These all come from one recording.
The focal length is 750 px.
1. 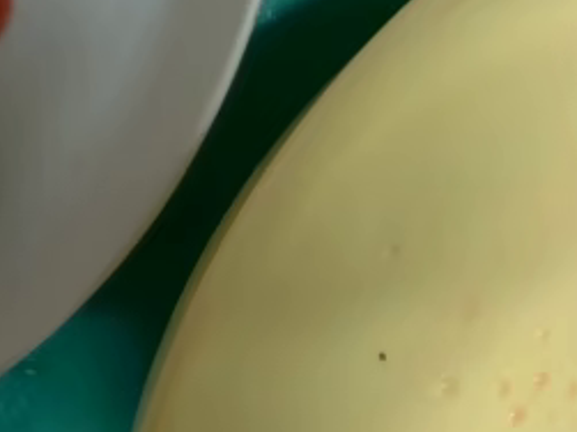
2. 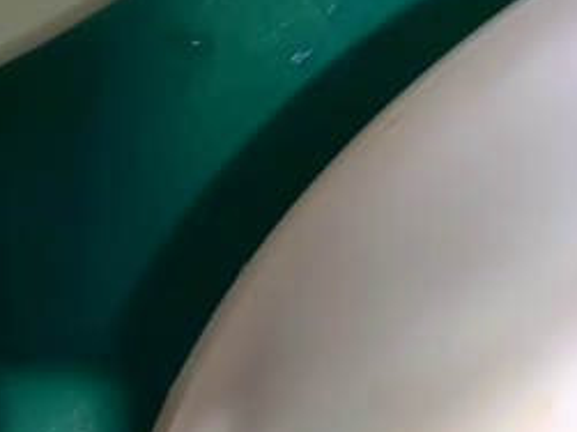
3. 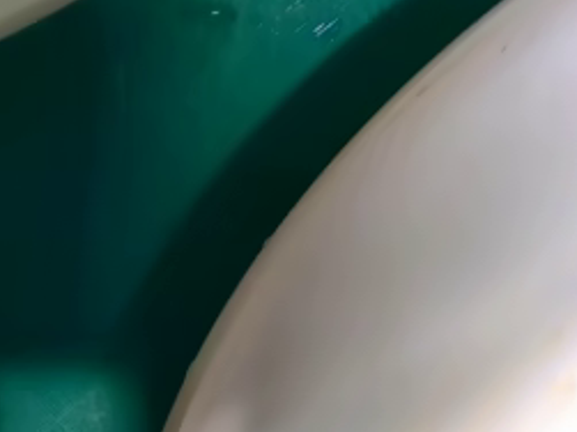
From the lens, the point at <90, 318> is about ten centimetres away.
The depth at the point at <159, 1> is nine centimetres.
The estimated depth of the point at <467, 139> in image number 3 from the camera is ten centimetres.
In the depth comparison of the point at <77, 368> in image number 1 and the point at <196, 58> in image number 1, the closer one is the point at <196, 58> in image number 1.
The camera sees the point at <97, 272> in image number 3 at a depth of nine centimetres.
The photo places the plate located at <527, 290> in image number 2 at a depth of eleven centimetres.
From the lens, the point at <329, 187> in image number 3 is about nine centimetres away.
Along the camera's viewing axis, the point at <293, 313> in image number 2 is ten centimetres out.
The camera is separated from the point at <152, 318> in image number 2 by ten centimetres.
